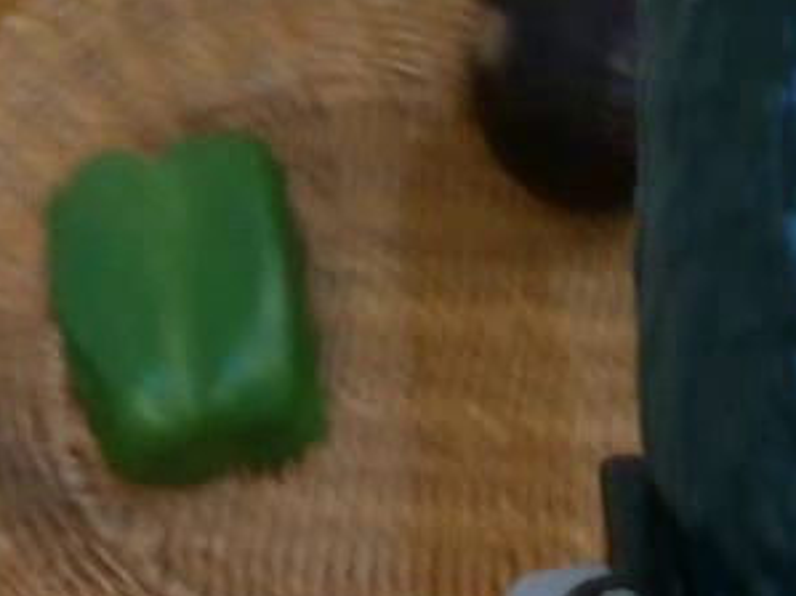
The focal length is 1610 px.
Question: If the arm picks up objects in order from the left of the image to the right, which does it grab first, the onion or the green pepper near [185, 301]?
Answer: the green pepper

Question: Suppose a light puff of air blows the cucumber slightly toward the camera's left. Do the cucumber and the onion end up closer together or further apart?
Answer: closer together

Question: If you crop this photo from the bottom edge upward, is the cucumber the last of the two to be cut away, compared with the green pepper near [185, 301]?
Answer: yes

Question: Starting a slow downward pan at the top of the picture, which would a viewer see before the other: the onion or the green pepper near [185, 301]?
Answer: the onion

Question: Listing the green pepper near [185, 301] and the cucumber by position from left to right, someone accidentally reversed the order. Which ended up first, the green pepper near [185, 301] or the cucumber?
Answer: the cucumber

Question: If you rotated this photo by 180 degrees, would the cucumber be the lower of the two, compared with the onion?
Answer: no

